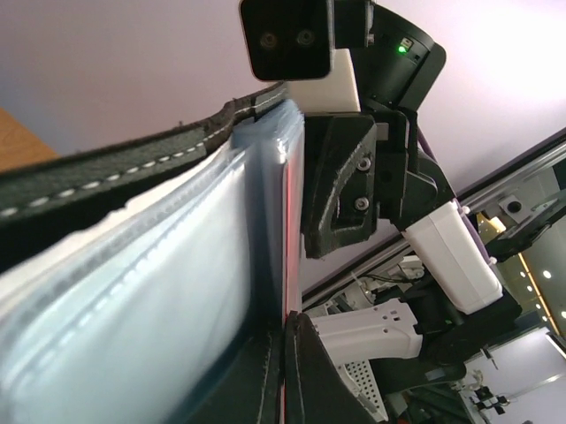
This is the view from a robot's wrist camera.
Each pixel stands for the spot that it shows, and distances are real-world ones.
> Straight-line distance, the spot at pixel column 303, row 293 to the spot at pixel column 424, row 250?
approximately 20.4 inches
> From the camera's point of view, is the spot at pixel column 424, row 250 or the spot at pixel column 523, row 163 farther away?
the spot at pixel column 523, row 163
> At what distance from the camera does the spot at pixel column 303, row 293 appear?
approximately 32.5 inches
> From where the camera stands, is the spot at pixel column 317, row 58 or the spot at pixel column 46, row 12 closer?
the spot at pixel column 317, row 58
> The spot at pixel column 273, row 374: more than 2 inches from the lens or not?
yes
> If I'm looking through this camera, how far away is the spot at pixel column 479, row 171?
approximately 27.5 inches
